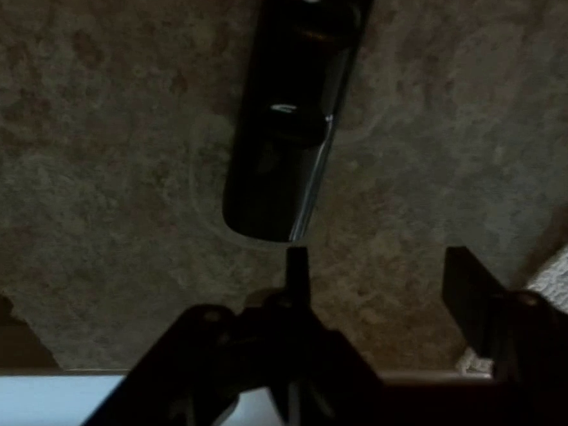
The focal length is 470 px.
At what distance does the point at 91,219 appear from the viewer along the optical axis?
0.255 metres

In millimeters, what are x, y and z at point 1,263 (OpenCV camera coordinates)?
(-155, 28, 264)

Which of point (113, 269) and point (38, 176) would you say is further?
point (113, 269)

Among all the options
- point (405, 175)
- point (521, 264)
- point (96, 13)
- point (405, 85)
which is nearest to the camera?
point (96, 13)

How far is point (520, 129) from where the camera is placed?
251mm

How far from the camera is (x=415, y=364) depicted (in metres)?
0.326

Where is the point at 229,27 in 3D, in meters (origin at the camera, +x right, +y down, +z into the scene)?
(-0.025, -0.084, 0.215)

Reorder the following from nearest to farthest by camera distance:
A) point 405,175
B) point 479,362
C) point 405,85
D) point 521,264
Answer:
point 405,85
point 405,175
point 521,264
point 479,362

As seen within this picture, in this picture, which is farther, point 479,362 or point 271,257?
point 479,362

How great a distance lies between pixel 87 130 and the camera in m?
0.232

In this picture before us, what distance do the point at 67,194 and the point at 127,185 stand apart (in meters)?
0.031

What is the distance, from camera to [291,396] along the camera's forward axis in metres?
0.108

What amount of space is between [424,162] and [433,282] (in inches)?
3.26

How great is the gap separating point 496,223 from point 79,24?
24.3 cm

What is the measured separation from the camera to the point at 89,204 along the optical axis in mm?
251

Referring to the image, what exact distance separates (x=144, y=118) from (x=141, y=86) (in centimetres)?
1.5

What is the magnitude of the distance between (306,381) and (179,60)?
172mm

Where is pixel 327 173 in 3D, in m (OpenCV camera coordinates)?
(0.023, -0.021, 0.255)

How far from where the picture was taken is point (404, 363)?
325mm

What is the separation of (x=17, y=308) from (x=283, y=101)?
0.654 feet

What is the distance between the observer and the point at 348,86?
233mm

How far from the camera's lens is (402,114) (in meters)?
0.242

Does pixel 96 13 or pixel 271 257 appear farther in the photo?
pixel 271 257
